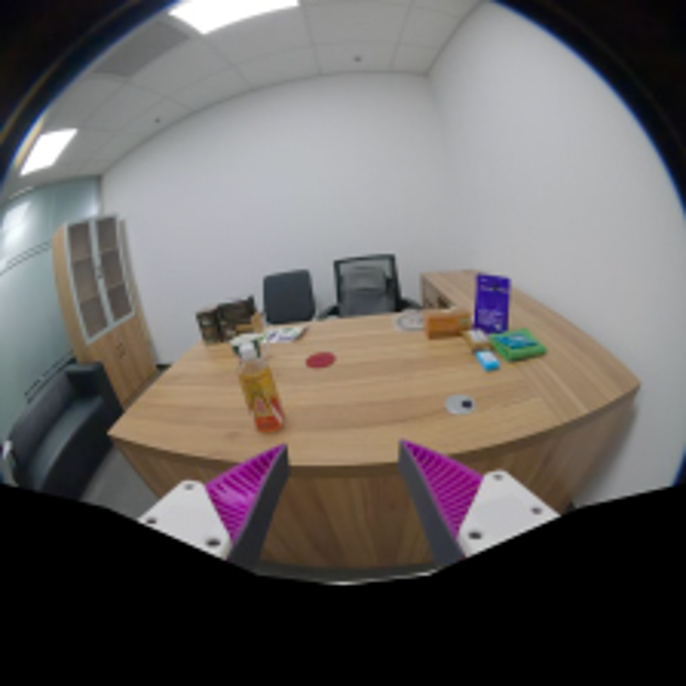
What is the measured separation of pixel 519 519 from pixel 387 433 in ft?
1.486

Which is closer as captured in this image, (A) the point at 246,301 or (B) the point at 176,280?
(A) the point at 246,301

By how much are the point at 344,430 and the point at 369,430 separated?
4.9 cm

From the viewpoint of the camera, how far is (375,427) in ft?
1.676

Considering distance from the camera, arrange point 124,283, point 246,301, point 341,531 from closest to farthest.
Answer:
point 341,531 < point 246,301 < point 124,283

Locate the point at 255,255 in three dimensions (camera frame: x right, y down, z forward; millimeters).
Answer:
(-717, -691, 1998)

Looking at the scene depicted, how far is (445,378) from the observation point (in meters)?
0.626

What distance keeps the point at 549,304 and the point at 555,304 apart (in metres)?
0.053

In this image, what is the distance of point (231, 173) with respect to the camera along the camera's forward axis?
1.711 meters

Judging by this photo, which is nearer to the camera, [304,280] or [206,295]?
[304,280]

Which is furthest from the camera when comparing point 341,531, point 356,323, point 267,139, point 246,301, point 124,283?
point 124,283

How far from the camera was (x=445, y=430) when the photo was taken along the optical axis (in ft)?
1.541

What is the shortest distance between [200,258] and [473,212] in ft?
7.241

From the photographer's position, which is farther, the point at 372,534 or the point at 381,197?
the point at 381,197

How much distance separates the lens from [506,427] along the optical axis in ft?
1.433

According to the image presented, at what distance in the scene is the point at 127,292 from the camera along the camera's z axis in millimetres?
2007

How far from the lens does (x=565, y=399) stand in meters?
0.446

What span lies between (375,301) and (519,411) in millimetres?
1235

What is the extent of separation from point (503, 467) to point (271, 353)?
77.6 cm

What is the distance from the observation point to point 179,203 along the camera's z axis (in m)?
1.790

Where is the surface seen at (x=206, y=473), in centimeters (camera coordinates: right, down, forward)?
(-33.3, 31.8, 52.5)

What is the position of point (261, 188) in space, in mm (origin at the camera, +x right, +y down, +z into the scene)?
(-650, -1202, 1779)

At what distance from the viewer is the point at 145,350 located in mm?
2272
